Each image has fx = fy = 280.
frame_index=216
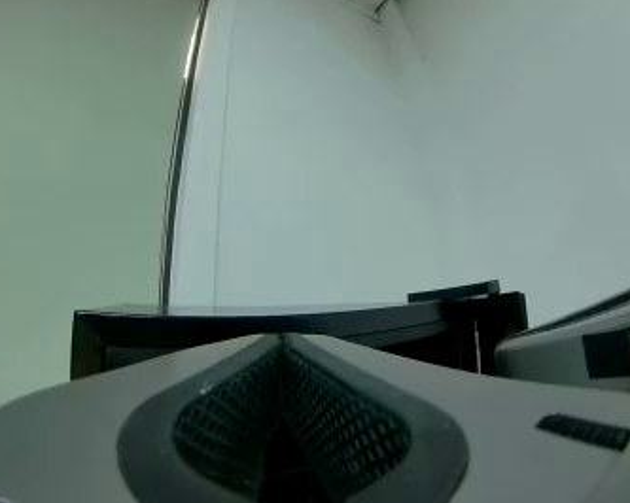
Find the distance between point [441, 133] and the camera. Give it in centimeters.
131.0 cm

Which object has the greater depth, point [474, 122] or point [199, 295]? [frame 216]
point [474, 122]

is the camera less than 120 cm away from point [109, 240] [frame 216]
yep

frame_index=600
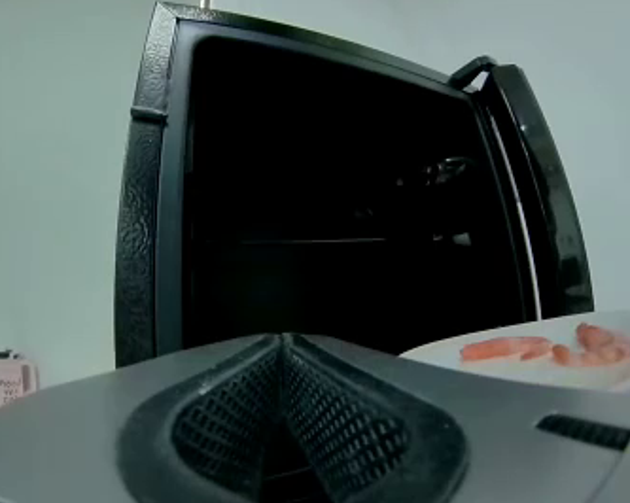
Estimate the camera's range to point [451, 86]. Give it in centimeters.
29.8 cm

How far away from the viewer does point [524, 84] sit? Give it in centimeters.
27.3 cm

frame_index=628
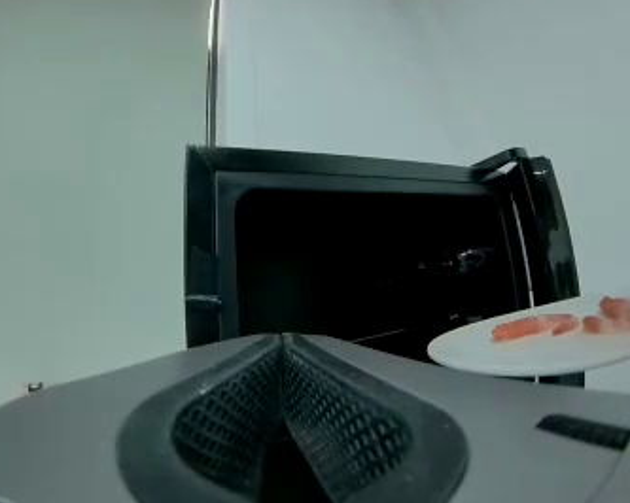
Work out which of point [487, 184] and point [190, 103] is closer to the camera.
point [487, 184]

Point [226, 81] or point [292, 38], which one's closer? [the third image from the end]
point [226, 81]

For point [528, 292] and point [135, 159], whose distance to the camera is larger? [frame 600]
point [528, 292]

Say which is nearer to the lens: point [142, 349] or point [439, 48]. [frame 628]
point [142, 349]

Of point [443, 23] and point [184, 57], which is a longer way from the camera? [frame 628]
point [443, 23]

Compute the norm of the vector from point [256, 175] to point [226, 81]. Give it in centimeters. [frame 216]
38.7 cm

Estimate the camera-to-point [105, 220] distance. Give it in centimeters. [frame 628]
77.5 cm

